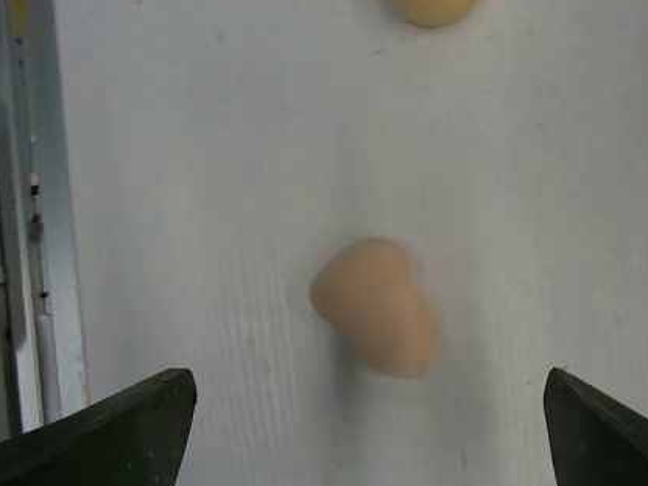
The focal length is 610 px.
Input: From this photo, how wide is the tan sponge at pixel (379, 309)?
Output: A gripper closing on the tan sponge at pixel (379, 309) needs an opening of about 36 mm.
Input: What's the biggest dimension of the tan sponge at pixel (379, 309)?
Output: In real life, the tan sponge at pixel (379, 309) is about 56 mm long.
